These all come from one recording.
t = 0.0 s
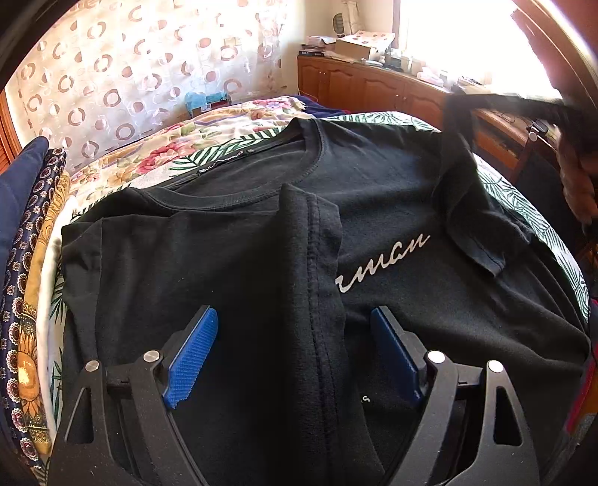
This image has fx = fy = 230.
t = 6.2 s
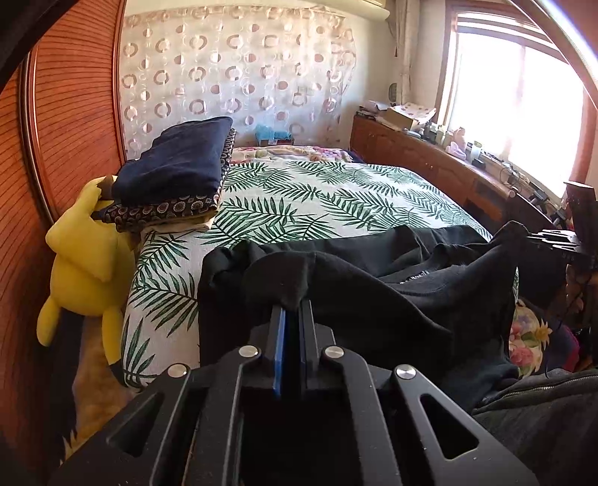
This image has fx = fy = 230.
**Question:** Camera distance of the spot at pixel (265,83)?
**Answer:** Roughly 159.7 centimetres from the viewpoint.

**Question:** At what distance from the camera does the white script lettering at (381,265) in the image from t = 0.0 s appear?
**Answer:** The camera is 13.4 centimetres from the white script lettering at (381,265) in the image from t = 0.0 s.

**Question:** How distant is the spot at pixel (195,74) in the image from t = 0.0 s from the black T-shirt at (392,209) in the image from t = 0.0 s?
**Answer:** My estimate is 182.2 centimetres.

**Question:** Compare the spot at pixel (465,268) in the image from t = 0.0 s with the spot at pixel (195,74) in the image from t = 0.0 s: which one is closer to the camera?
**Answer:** The spot at pixel (465,268) in the image from t = 0.0 s, by the look of it.

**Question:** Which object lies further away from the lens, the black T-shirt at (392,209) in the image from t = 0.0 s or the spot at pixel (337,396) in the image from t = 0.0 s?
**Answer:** Probably the black T-shirt at (392,209) in the image from t = 0.0 s.

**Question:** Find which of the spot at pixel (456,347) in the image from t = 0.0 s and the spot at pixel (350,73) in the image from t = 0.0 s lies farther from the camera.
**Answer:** It's the spot at pixel (350,73) in the image from t = 0.0 s.

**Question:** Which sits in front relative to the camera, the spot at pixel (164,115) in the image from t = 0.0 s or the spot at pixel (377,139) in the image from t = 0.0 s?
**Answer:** The spot at pixel (377,139) in the image from t = 0.0 s is closest.

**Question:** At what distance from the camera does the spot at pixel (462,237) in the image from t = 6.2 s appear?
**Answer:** The depth is 31.1 centimetres.

